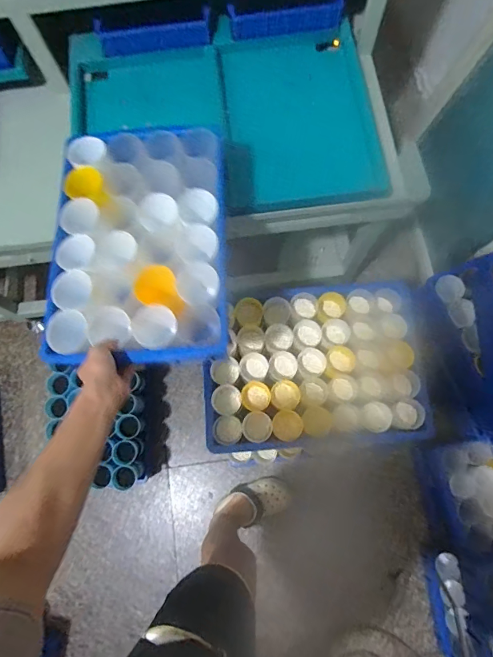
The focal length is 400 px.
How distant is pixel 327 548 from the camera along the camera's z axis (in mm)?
1260

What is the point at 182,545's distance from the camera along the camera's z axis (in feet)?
4.156

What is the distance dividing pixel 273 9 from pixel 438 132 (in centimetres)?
70.3

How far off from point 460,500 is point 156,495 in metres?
0.867

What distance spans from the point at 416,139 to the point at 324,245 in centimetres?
51.9

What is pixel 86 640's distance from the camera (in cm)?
120.8

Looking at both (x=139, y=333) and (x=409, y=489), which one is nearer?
(x=139, y=333)

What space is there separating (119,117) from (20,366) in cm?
91.6

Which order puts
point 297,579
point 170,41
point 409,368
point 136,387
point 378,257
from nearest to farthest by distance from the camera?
point 409,368 → point 170,41 → point 136,387 → point 297,579 → point 378,257

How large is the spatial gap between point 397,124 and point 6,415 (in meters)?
1.878

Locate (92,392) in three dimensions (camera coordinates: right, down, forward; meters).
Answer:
(-0.185, 0.078, 0.485)

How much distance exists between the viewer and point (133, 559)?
1231mm

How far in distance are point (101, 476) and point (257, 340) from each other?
1.932ft

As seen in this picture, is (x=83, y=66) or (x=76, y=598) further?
(x=76, y=598)

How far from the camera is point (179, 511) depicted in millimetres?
1261

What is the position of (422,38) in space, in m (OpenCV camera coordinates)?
(0.746, -1.231, 1.694)

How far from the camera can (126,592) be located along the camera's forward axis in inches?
48.63

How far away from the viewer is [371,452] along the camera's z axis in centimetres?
124.0

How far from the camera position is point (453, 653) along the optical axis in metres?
1.043

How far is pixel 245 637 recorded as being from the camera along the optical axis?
2.003 feet

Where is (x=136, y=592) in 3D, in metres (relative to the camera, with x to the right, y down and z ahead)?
(-0.340, 0.815, 1.245)

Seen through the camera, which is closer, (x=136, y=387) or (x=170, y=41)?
(x=170, y=41)

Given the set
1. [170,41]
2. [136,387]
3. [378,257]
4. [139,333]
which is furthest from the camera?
[378,257]
